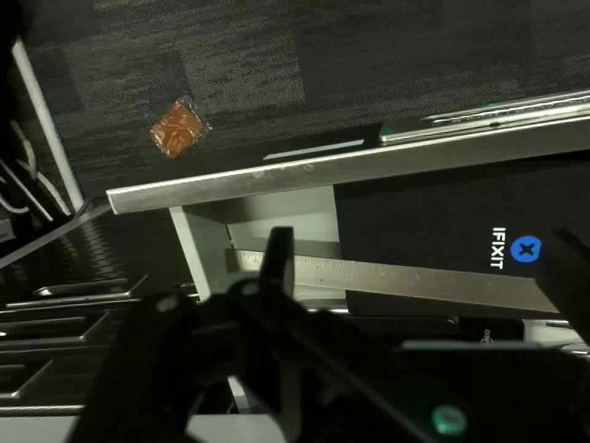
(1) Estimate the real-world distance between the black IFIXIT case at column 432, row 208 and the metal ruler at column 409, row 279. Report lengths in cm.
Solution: 5.8
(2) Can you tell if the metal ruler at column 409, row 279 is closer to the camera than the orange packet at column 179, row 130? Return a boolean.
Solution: True
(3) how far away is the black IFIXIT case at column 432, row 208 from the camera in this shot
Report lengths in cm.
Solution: 30.8
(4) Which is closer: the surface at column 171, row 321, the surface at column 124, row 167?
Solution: surface at column 171, row 321
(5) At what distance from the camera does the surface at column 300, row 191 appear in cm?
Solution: 35.8
